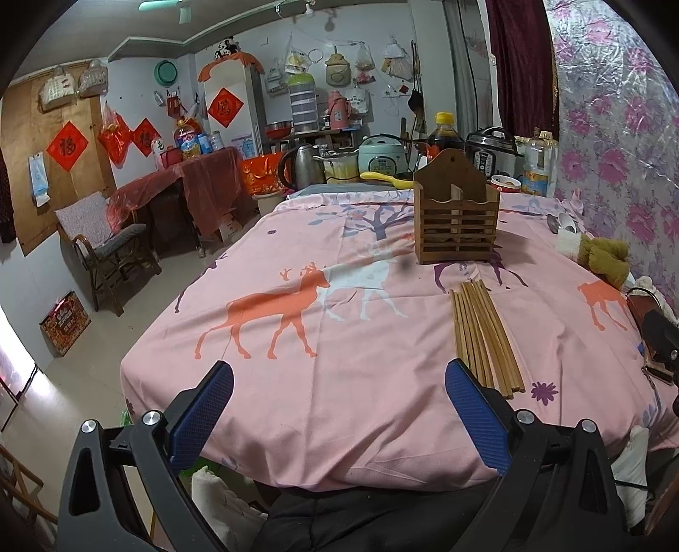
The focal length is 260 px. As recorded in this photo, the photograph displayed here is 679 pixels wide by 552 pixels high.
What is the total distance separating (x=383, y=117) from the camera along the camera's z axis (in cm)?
214.9

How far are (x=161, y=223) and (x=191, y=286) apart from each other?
86.14 inches

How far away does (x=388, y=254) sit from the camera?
471mm

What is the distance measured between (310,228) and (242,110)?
7.359ft

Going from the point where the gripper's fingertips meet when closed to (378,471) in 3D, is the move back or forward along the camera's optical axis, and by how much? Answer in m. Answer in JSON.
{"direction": "forward", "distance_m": 0.058}

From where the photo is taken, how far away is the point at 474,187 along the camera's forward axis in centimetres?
40.6

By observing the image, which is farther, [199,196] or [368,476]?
[199,196]

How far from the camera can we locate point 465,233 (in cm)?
40.8

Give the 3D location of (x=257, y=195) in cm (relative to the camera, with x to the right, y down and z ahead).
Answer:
(-71.8, -80.4, 207.5)

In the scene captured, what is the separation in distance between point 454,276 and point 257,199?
6.727ft

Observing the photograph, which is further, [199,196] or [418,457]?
[199,196]

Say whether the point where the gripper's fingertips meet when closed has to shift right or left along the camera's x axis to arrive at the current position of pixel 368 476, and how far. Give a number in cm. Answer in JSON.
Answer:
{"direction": "right", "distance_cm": 2.4}

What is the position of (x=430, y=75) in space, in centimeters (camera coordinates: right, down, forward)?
(81.3, -193.4, 166.5)

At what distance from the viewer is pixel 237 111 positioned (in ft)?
6.448

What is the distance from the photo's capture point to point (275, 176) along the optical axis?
198.8cm

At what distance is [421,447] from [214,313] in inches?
13.47

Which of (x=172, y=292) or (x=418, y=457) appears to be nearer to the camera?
(x=418, y=457)

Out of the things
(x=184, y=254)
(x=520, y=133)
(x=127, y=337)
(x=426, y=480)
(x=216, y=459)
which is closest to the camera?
(x=426, y=480)

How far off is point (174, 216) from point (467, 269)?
2.599m

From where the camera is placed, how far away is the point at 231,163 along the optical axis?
75.28 inches

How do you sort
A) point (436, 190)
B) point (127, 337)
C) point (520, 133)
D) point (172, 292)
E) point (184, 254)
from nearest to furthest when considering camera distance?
1. point (436, 190)
2. point (520, 133)
3. point (127, 337)
4. point (172, 292)
5. point (184, 254)

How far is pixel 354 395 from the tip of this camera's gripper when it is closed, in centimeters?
14.2

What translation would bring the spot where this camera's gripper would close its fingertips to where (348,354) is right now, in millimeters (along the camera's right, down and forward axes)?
(9, 41, 168)

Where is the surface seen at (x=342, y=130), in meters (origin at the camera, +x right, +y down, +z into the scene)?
(0.014, -1.358, 1.950)

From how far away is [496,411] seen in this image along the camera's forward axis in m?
0.069

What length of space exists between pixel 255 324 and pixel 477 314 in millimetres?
310

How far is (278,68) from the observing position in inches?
74.81
